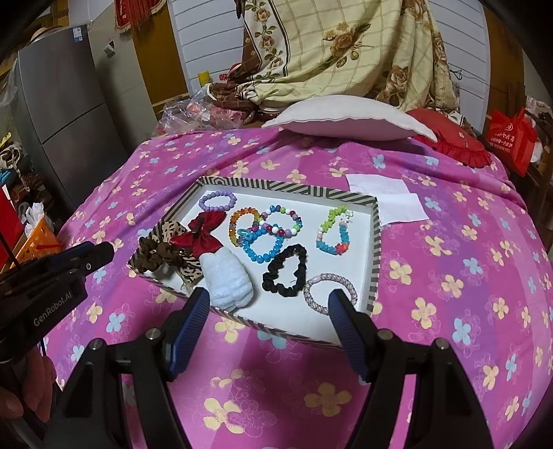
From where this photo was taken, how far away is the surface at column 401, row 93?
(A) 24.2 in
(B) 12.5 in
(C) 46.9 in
A
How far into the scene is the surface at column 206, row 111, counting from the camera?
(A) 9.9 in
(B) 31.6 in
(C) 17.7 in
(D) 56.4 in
B
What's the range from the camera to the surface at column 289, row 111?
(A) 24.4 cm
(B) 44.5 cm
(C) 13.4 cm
B
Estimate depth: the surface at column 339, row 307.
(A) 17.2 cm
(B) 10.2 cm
B
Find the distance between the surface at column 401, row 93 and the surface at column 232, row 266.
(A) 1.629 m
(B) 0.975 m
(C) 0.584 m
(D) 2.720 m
B
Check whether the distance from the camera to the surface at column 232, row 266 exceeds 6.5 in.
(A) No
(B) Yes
B
